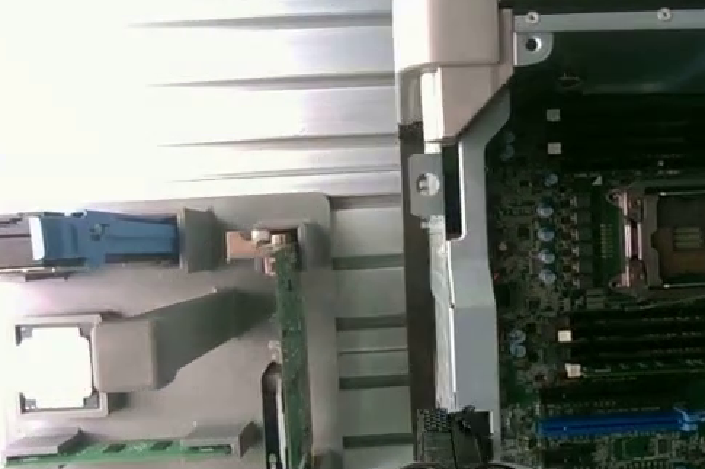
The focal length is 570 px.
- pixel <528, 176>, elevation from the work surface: 1.9 centimetres.
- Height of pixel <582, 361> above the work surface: 2.5 centimetres.
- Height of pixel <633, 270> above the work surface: 2.0 centimetres.
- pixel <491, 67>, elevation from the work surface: 16.6 centimetres.
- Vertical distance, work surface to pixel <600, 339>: 2.1 centimetres.
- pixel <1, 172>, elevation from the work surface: 0.0 centimetres.
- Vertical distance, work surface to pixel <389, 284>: 0.0 centimetres.
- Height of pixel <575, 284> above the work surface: 1.9 centimetres.
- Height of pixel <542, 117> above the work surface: 2.2 centimetres.
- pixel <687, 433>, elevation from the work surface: 1.5 centimetres.
